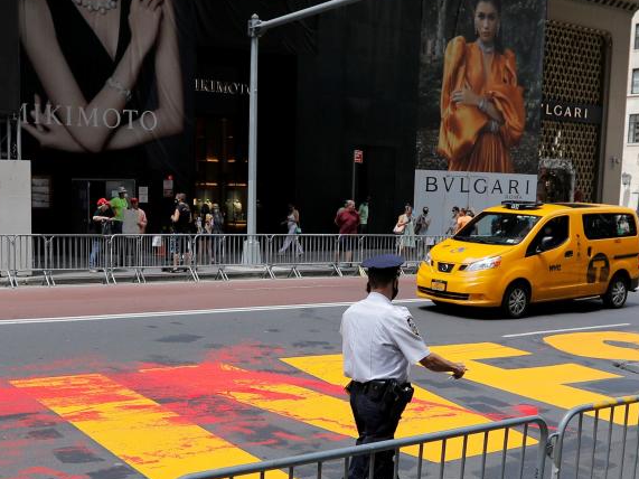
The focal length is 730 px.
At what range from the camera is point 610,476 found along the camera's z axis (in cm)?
591

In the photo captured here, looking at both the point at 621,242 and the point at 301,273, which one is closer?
the point at 621,242

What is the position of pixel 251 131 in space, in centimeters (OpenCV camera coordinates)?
(-176, -276, 1853)

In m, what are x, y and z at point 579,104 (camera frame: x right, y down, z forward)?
(12.21, -6.44, 36.38)

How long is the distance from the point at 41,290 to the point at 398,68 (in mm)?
17572

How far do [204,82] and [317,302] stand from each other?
12087mm

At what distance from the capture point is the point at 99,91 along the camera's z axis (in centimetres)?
2061

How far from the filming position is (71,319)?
1104 centimetres

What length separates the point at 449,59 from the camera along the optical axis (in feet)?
95.6

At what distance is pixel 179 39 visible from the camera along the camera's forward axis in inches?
871

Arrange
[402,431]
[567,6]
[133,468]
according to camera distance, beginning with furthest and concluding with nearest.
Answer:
[567,6], [402,431], [133,468]

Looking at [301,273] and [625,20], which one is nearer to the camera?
[301,273]

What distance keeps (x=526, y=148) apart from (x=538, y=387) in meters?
25.1

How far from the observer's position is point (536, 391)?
8321mm

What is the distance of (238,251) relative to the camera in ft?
59.0

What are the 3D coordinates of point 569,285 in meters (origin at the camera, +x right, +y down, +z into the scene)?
(4.45, 0.83, 13.84)

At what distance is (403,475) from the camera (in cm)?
559

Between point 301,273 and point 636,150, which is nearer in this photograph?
point 301,273

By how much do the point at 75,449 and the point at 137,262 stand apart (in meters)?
11.1

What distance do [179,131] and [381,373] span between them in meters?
19.0

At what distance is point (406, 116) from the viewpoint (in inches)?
1102

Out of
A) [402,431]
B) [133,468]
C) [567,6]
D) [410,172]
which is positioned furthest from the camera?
[567,6]

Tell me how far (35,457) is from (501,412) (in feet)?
14.5
